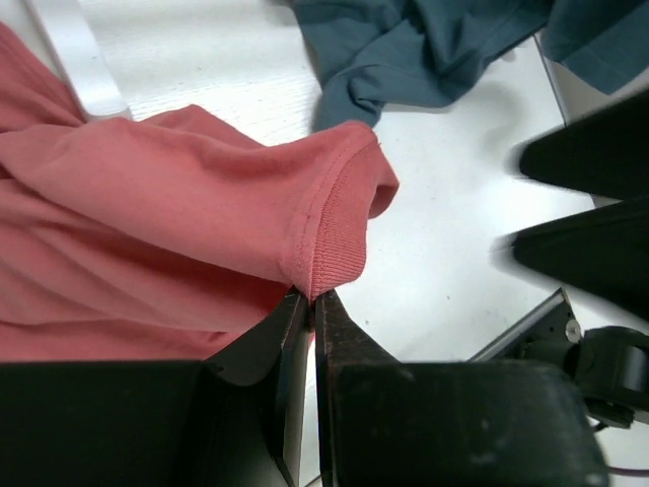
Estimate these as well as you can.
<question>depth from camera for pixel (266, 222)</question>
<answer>Roughly 146 mm.</answer>
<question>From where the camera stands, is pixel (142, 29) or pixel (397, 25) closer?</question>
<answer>Pixel (142, 29) sits closer.</answer>
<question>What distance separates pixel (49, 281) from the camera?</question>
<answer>The depth is 201 mm.</answer>
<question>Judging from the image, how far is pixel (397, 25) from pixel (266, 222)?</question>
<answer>Somewhere around 374 mm.</answer>
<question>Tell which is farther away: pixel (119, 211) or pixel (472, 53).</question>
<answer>The farther one is pixel (472, 53).</answer>
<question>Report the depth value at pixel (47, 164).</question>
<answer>I'd say 195 mm.</answer>
